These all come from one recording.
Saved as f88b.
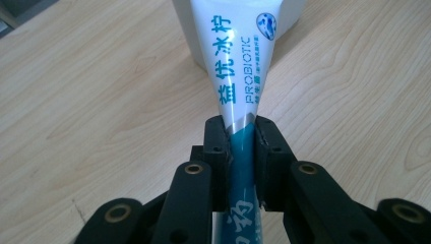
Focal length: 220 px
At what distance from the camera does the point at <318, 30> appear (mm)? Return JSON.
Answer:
{"value_mm": 267}
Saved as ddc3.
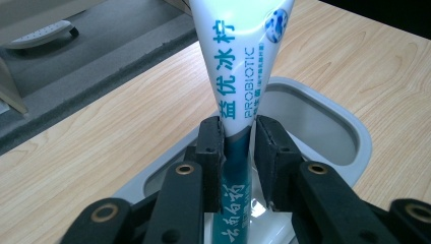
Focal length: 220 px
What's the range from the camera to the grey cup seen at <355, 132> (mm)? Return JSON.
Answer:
{"value_mm": 119}
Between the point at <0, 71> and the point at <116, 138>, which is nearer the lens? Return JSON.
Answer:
{"value": "point at <116, 138>"}
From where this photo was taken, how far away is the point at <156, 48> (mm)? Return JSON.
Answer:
{"value_mm": 1366}
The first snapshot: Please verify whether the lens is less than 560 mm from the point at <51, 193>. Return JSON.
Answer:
{"value": true}
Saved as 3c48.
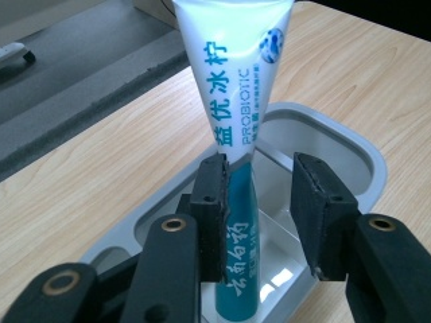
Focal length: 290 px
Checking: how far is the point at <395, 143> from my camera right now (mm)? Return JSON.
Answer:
{"value_mm": 273}
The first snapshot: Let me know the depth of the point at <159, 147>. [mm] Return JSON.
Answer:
{"value_mm": 234}
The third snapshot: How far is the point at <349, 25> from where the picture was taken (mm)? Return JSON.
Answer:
{"value_mm": 403}
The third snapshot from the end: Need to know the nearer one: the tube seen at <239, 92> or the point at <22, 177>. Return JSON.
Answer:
{"value": "tube seen at <239, 92>"}
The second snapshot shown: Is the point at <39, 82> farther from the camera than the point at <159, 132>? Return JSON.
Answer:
{"value": true}
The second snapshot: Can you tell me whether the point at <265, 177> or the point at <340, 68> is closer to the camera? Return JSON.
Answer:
{"value": "point at <265, 177>"}
